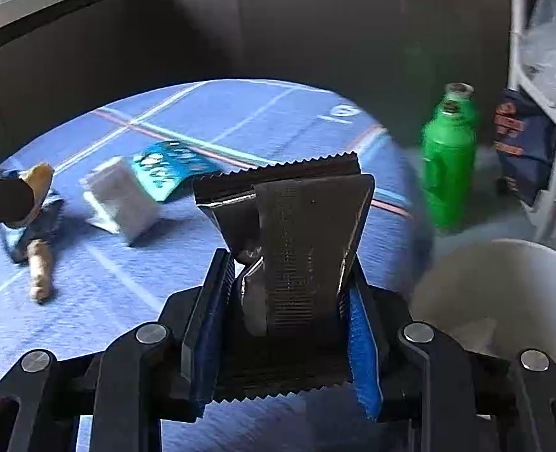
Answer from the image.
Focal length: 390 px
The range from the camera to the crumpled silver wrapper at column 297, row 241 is 10.6 centimetres.
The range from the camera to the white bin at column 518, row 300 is 37.1 centimetres.
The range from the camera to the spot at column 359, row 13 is 99.2 centimetres.
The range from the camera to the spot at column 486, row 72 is 101.8 centimetres.
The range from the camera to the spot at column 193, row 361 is 7.8 centimetres.
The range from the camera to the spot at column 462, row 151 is 83.9 centimetres.
